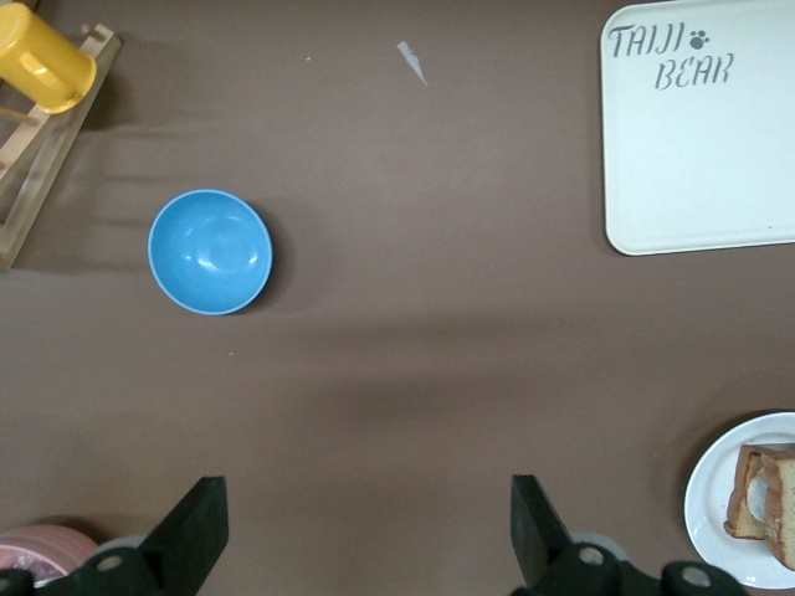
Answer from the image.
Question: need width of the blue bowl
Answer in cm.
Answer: approximately 13 cm

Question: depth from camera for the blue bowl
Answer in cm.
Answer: approximately 55 cm

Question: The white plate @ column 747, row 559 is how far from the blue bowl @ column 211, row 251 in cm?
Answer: approximately 73 cm

